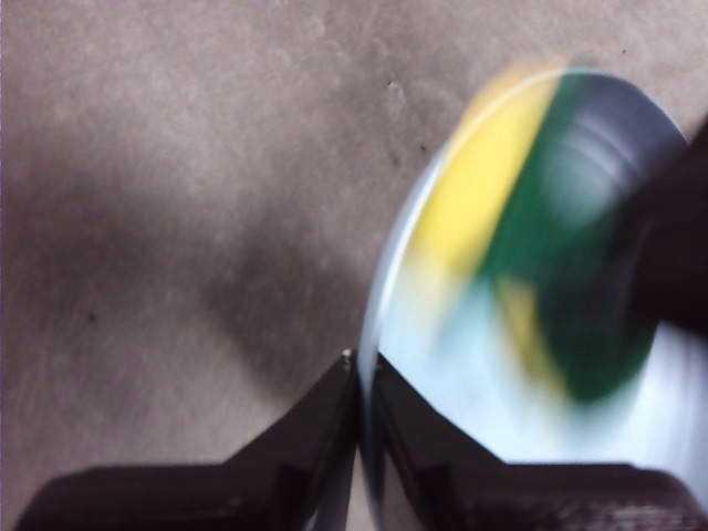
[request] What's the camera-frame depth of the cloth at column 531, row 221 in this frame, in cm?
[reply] 17.3
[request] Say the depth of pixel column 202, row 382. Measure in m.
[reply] 0.244
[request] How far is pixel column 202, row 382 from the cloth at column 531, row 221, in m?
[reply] 0.169
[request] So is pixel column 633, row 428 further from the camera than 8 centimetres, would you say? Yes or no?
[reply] yes
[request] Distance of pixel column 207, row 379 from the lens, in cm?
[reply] 24.5
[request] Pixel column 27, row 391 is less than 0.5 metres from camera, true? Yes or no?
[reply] yes
